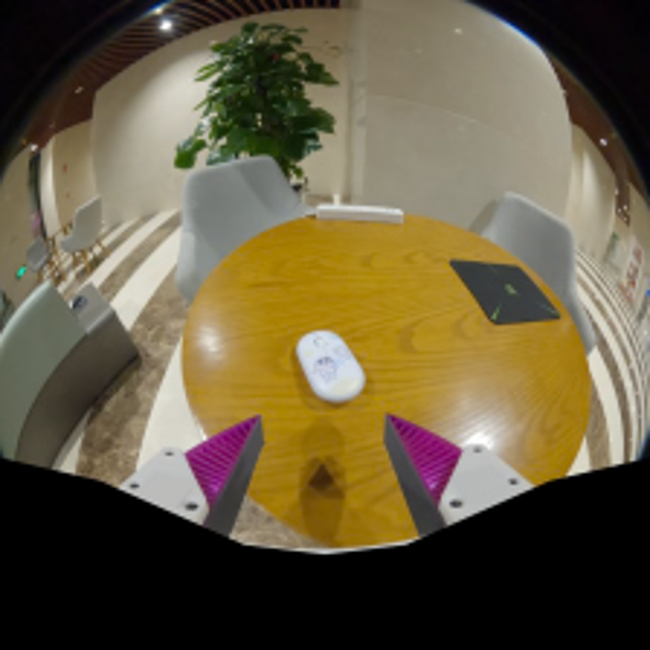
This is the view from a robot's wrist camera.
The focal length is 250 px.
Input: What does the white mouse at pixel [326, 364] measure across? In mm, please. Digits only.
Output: 55
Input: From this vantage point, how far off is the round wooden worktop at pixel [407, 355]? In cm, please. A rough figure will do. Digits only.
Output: 32
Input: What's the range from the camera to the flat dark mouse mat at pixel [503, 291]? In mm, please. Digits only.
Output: 419
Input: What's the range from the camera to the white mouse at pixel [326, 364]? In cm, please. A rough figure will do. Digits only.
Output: 28
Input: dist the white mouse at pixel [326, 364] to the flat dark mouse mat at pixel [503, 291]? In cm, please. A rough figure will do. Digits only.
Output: 40
